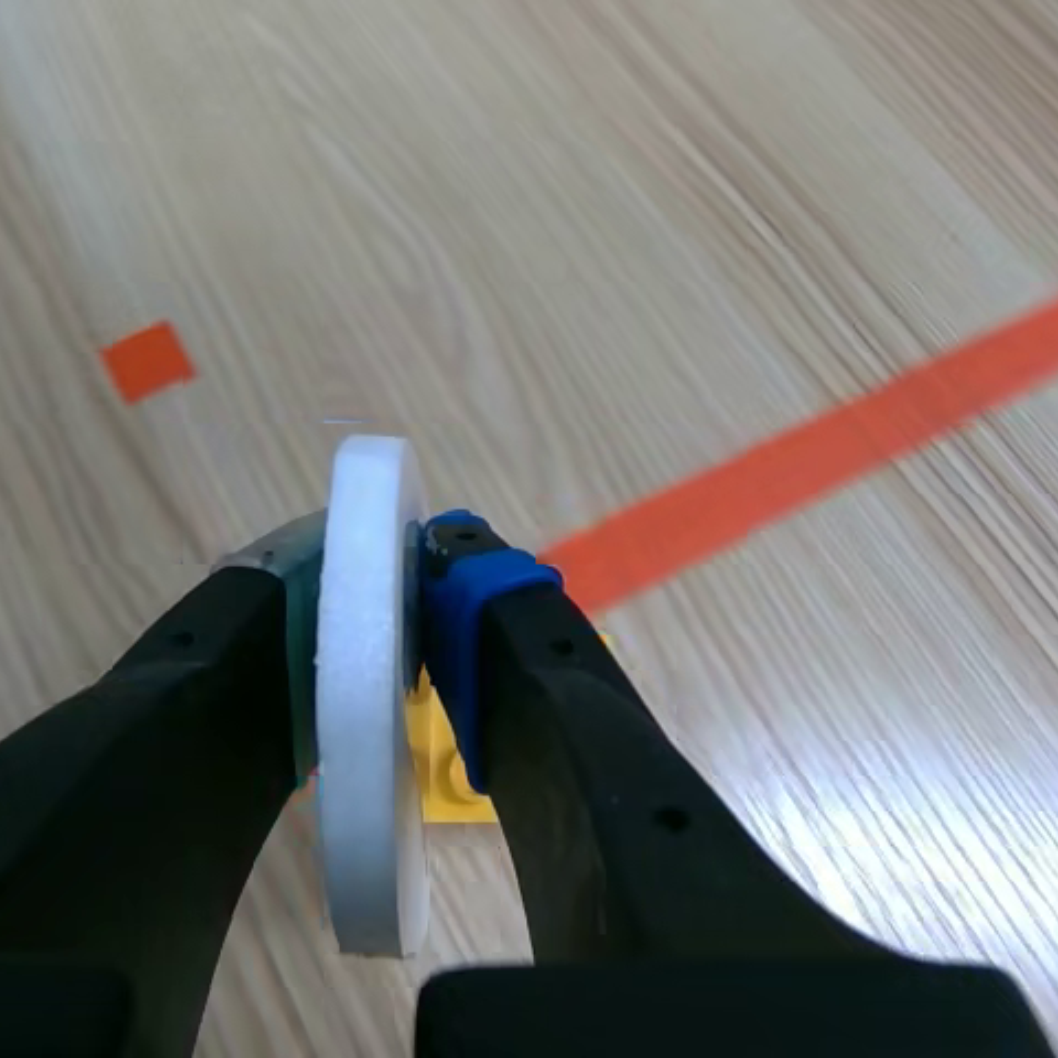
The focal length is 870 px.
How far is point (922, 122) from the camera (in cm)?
28.1
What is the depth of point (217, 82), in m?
0.27
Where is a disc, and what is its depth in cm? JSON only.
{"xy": [371, 708], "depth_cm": 9.0}
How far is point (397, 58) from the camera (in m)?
0.28
